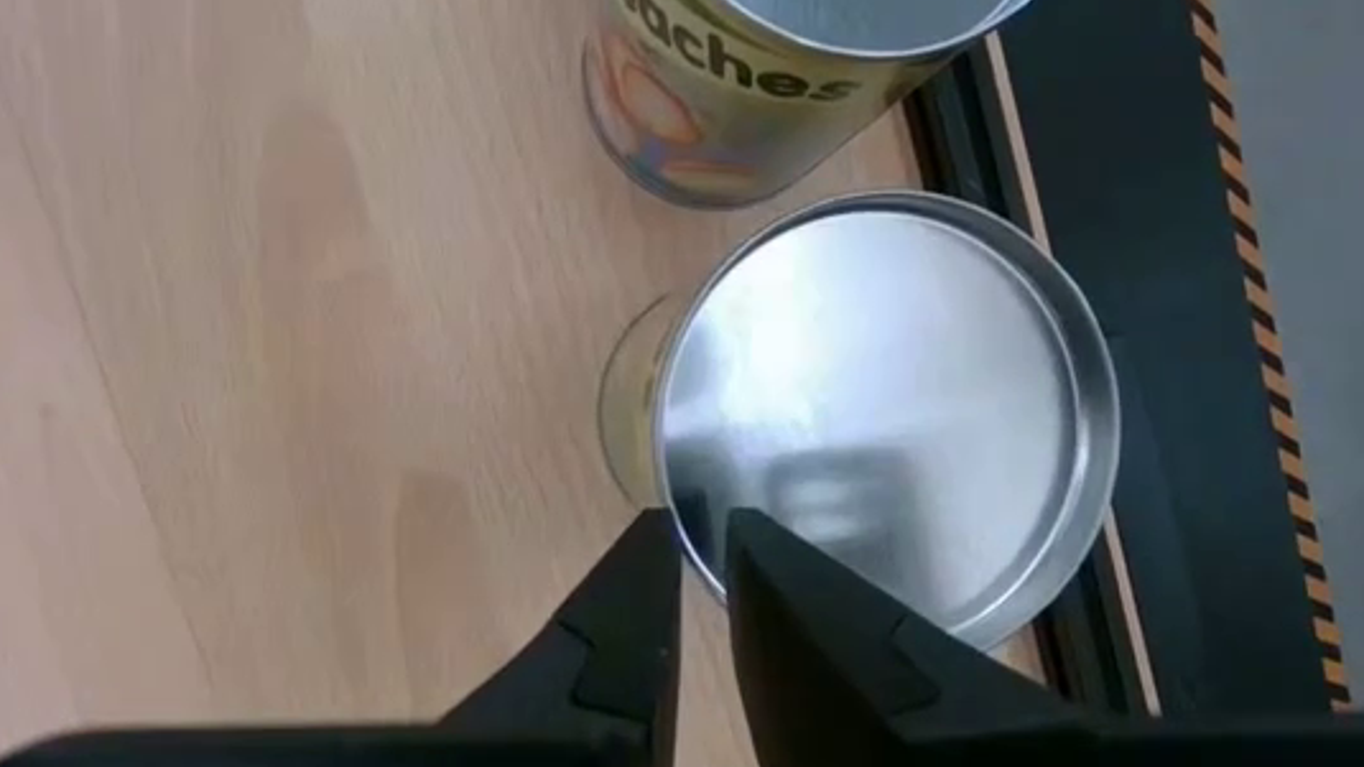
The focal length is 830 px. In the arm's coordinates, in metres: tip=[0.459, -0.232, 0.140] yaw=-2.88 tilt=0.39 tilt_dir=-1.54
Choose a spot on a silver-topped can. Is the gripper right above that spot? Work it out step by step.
Silver-topped can: pixel (911, 414)
Where the gripper would land: (630, 494)
Error right in the picture ≈ 0.038 m
Error up in the picture ≈ 0.020 m
Picture right, in the arm's axes = (cos(yaw), sin(yaw)) = (cos(-2.88), sin(-2.88)) = (-0.966, -0.259)
Picture up, in the arm's axes = (-sin(yaw), cos(yaw)) = (0.259, -0.966)
Move = error right * picture right + error up * picture up = 0.038 * (-0.966, -0.259) + 0.020 * (0.259, -0.966) = (-0.032, -0.029) m
New position = tip + move = (0.459, -0.232) + (-0.032, -0.029) = (0.427, -0.261) m
Length of the move = sqrt((-0.032)^2 + (-0.029)^2) = 0.043 m
Lined up (within 0.02 m)? 0.043 >= 0.02, so no
